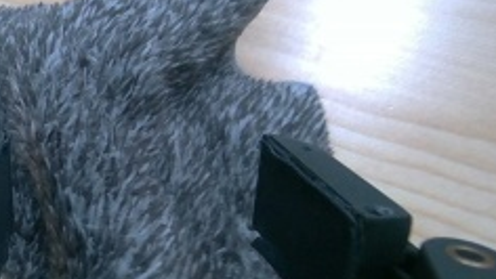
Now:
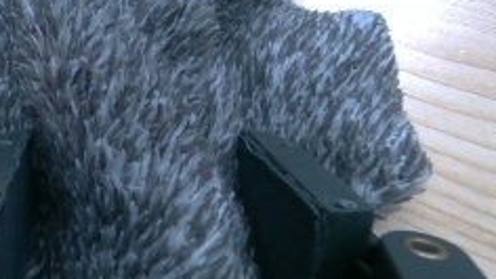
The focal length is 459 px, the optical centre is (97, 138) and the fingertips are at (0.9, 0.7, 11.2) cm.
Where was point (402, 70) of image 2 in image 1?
[338, 126]
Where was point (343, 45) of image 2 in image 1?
[285, 110]
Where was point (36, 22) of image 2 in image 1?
[21, 95]
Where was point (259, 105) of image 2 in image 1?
[221, 158]
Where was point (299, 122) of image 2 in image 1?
[253, 173]
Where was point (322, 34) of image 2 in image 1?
[268, 100]
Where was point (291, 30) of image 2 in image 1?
[242, 96]
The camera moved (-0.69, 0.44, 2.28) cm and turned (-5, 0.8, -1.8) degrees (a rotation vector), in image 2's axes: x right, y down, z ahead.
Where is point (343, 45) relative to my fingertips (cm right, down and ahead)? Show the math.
Same point in image 1: (285, 110)
Lens distortion: small
With the camera's turn undone = (285, 110) rotated by (5, -0.8, 1.8) degrees = (281, 76)
Disparity in x = 281 − 343 = -62 px
Pixels from centre = 281 − 97 = 184 px
Depth = (focal length × move right − pixels from centre × move ahead) ÷ disparity = (459 × (-0.69) − 184 × 2.28) ÷ (-62) = (-316.71 − 419.52) ÷ (-62) = -736.23 ÷ (-62) = 11.9 cm
Right of the camera = (x − centre x) × depth ÷ focal length = (343 − 97) × 11.9 ÷ 459 = 6.4 cm
Down from the camera = (y − centre y) × depth ÷ focal length = (45 − 138) × 11.9 ÷ 459 = -2.4 cm
Offset = (right, down, depth) − fingertips = (6.4, -2.4, 11.9) − (0.9, 0.7, 11.2) = (5.5, -3.1, 0.7) cm
Would closing now pinch that exact spot? no
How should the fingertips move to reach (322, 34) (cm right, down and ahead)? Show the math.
Same point in image 1: (268, 100)
Lens distortion: small
With the camera's turn undone = (268, 100) rotated by (5, -0.8, 1.8) degrees = (264, 65)
Disparity in x = 264 − 322 = -58 px
Pixels from centre = 264 − 97 = 167 px
Depth = (focal length × move right − pixels from centre × move ahead) ÷ disparity = (459 × (-0.69) − 167 × 2.28) ÷ (-58) = (-316.71 − 380.76) ÷ (-58) = -697.47 ÷ (-58) = 12.0 cm
Right of the camera = (x − centre x) × depth ÷ focal length = (322 − 97) × 12.0 ÷ 459 = 5.9 cm
Down from the camera = (y − centre y) × depth ÷ focal length = (34 − 138) × 12.0 ÷ 459 = -2.7 cm
Offset = (right, down, depth) − fingertips = (5.9, -2.7, 12.0) − (0.9, 0.7, 11.2) = (5.0, -3.4, 0.8) cm
Would closing now pinch that exact spot? no
